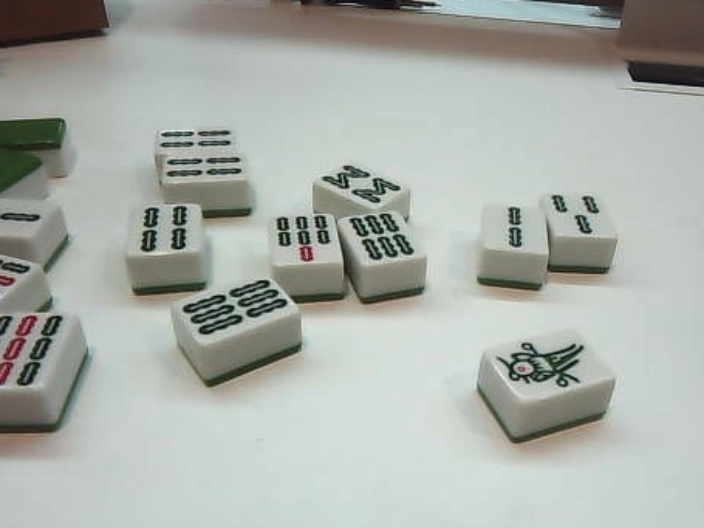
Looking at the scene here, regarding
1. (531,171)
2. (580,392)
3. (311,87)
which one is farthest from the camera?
(311,87)

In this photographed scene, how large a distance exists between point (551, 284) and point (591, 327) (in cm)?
3.5

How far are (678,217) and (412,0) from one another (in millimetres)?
409

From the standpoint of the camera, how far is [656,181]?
43.1cm

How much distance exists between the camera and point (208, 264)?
353mm

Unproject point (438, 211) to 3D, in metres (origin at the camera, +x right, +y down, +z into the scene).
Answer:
(0.049, -0.030, 0.398)

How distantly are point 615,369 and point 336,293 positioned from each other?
5.07 inches

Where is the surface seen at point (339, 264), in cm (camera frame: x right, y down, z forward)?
(-0.5, 0.0, 31.8)

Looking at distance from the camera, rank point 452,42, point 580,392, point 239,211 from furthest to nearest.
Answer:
1. point 452,42
2. point 239,211
3. point 580,392

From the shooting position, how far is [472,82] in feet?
1.835

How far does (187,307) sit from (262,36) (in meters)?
0.404

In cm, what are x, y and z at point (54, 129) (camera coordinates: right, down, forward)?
(-16.6, -7.5, 42.0)

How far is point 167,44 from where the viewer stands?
606mm

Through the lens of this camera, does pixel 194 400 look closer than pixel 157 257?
Yes

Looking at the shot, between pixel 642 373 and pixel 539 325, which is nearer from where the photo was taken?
pixel 642 373

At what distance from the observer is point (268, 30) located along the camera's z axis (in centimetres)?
64.4

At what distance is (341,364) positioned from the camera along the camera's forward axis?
294 mm

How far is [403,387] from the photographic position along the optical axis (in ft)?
0.927

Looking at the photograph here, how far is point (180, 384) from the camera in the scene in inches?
11.20

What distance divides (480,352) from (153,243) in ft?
0.506

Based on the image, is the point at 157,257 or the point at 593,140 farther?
the point at 593,140

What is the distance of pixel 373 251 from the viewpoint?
1.060ft

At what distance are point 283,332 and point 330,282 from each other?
0.140ft
